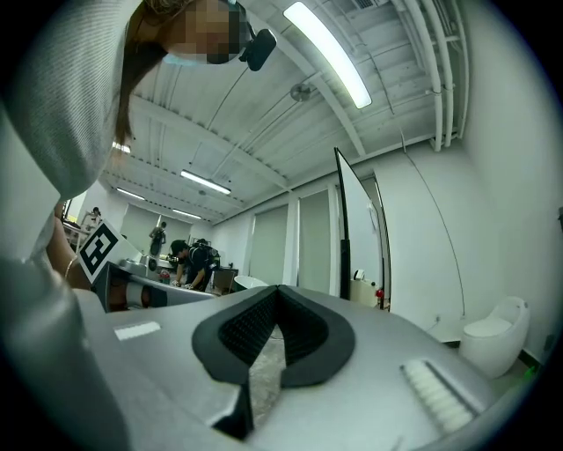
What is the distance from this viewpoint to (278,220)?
3.101 m

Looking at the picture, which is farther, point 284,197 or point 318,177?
point 284,197

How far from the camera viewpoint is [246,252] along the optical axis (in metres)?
3.458

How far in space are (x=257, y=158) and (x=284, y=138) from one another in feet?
2.085

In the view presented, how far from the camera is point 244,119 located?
1.479 m

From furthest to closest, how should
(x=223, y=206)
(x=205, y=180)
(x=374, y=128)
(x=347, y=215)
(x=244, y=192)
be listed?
(x=223, y=206) → (x=244, y=192) → (x=205, y=180) → (x=374, y=128) → (x=347, y=215)

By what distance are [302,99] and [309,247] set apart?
2106 millimetres

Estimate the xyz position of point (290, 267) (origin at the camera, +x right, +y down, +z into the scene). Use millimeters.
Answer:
(211, 821, 2325)

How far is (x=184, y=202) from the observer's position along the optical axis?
410.9 centimetres

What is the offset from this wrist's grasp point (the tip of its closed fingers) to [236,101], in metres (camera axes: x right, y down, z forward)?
(-0.506, -1.494, 1.127)

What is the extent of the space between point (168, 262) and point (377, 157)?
280.32 inches

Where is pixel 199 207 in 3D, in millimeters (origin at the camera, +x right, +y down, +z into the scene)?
(-2870, -520, 4364)

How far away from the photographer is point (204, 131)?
5.219ft

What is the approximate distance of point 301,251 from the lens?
2.413 metres

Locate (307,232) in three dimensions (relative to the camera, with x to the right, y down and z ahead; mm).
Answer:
(529, 190, 2440)

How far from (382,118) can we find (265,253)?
10.673ft

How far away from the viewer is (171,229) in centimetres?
426.0

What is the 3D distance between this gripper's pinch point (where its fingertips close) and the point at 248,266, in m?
3.573

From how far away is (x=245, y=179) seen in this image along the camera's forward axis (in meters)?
2.800

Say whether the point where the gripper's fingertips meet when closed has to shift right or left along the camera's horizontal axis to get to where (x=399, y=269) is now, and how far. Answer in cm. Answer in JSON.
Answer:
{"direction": "right", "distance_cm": 135.7}

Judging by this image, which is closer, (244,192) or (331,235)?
(331,235)

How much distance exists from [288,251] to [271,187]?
1.526m

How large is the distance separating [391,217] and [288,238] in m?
1.732

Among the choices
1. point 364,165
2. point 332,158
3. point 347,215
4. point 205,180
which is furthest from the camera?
point 205,180

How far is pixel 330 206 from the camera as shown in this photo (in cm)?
208.2

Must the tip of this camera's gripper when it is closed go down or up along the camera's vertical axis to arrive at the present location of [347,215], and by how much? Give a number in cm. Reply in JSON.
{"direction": "up", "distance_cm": 8.0}

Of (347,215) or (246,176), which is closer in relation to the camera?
(347,215)
